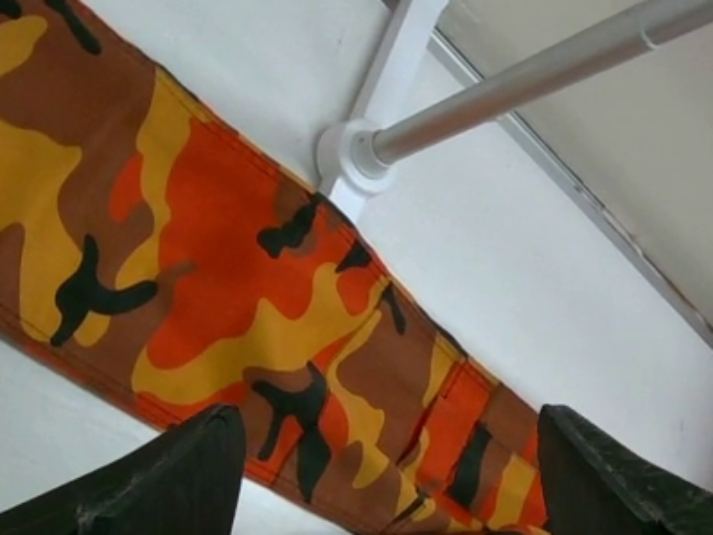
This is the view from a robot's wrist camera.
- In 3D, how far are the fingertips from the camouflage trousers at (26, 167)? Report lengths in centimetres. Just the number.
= 33.8
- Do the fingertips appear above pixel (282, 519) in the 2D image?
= yes
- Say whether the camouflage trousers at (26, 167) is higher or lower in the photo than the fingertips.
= higher
